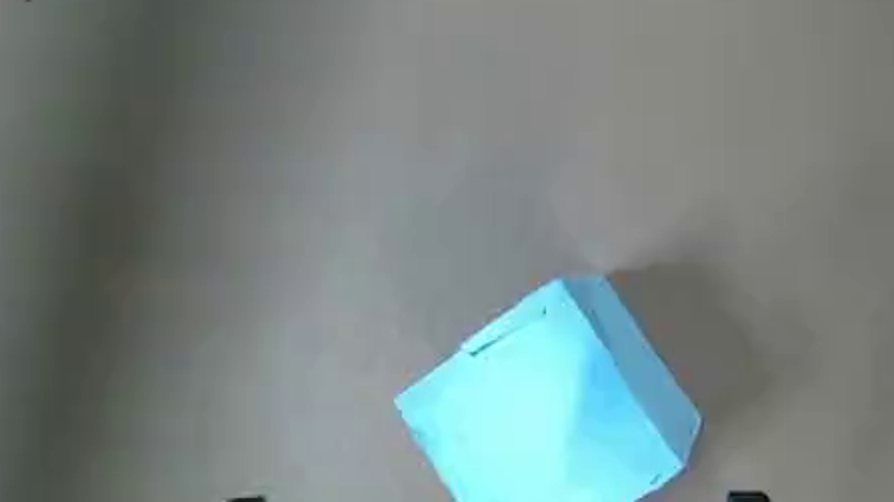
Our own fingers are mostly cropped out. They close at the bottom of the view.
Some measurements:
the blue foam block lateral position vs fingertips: Right by 1.0 cm
